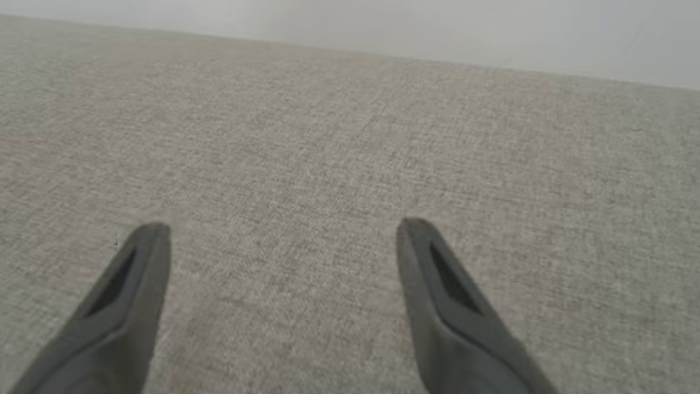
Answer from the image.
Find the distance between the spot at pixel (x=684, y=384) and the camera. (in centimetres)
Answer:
About 11.9 cm.
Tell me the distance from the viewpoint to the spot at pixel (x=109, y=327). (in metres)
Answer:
The depth is 0.077 m.
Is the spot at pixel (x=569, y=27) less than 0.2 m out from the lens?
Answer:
no
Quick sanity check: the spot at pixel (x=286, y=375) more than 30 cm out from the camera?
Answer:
no
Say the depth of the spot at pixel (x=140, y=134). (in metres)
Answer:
The spot at pixel (x=140, y=134) sits about 0.201 m away.
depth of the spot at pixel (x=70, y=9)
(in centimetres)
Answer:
Roughly 53.1 cm from the viewpoint.
